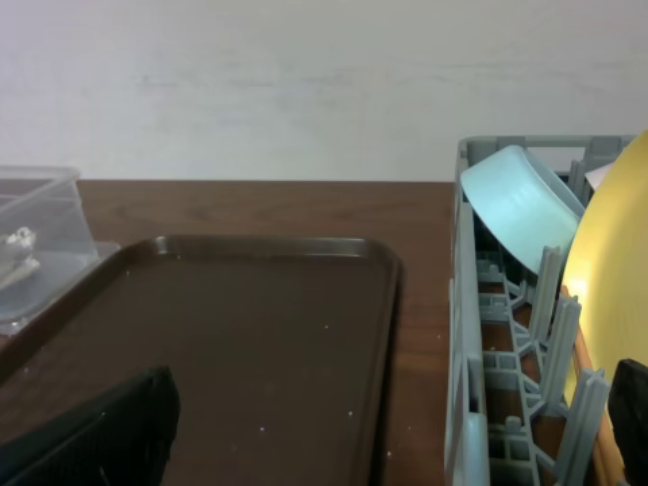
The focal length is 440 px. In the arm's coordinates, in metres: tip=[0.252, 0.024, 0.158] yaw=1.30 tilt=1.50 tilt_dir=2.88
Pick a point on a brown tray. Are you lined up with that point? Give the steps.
Brown tray: at (258, 312)
Spot straight below the gripper: below the image
Offset right in the image ~ -0.124 m
Offset up in the image ~ 0.236 m
Image right, in the arm's axes = (cos(yaw), sin(yaw)) = (cos(1.30), sin(1.30)) = (0.267, 0.964)
Image up, in the arm's axes = (-sin(yaw), cos(yaw)) = (-0.964, 0.267)
Move = offset right * image right + offset up * image up = -0.124 * (0.267, 0.964) + 0.236 * (-0.964, 0.267) = (-0.261, -0.057) m
New position = tip + move = (0.252, 0.024) + (-0.261, -0.057) = (-0.009, -0.033) m
Distance to move = sqrt((-0.261)**2 + (-0.057)**2) = 0.267 m
Lined up (within 0.02 m)? 0.267 >= 0.02, so no
